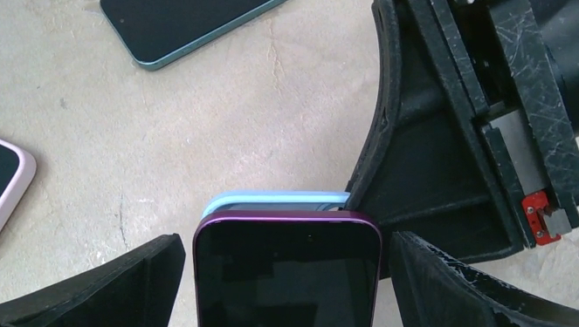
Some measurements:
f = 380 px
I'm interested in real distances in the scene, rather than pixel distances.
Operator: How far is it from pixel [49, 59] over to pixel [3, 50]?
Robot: 3.4 cm
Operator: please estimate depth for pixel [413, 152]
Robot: 13.3 cm
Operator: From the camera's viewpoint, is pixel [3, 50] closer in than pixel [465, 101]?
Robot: No
